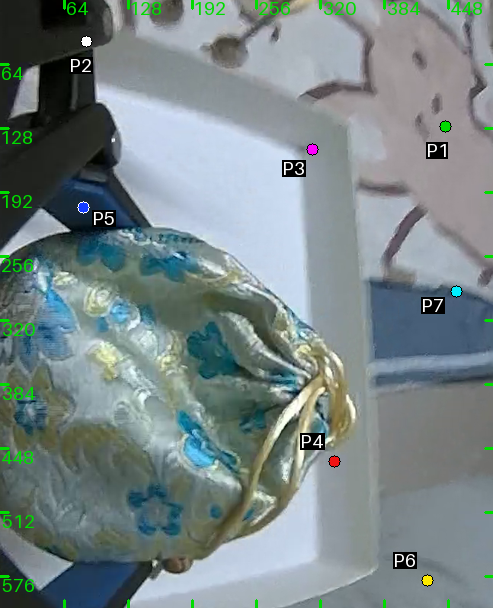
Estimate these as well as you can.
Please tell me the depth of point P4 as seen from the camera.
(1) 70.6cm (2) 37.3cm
(2) 37.3cm
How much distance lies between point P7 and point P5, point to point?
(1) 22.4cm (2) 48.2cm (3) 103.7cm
(2) 48.2cm
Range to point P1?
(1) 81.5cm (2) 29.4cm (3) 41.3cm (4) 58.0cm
(4) 58.0cm
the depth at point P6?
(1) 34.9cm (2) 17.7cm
(1) 34.9cm
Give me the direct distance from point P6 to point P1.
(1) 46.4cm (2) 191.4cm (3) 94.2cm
(1) 46.4cm
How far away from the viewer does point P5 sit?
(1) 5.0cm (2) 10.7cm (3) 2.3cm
(2) 10.7cm
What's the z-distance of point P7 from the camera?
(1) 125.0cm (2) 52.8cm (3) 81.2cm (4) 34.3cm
(2) 52.8cm
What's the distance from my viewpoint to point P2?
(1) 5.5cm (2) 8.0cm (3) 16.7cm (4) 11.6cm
(2) 8.0cm
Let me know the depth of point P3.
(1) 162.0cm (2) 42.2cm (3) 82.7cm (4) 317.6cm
(2) 42.2cm
